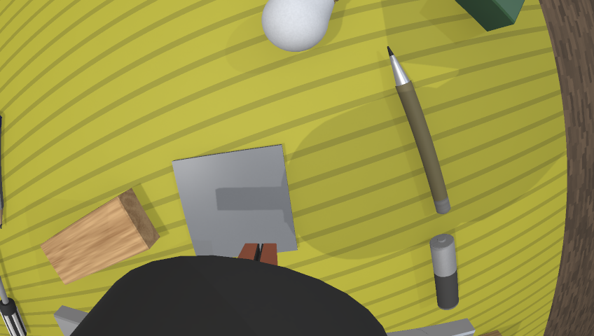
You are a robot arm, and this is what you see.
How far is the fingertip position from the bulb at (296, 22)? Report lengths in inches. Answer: 3.6 inches.
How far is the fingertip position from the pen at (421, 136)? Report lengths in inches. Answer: 3.6 inches.
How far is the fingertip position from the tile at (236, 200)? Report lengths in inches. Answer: 1.7 inches.
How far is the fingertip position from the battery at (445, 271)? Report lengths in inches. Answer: 4.1 inches.
